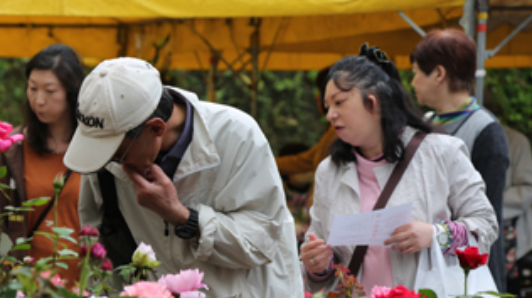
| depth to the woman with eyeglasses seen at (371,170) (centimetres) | 379 |
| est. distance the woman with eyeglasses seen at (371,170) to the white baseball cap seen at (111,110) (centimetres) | 106 |
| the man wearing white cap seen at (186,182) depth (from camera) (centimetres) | 333 |
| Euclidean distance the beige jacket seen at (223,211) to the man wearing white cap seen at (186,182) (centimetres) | 12 |
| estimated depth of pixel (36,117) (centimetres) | 429 |
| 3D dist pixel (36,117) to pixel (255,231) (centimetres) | 123 |
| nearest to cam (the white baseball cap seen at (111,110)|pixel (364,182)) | white baseball cap seen at (111,110) |
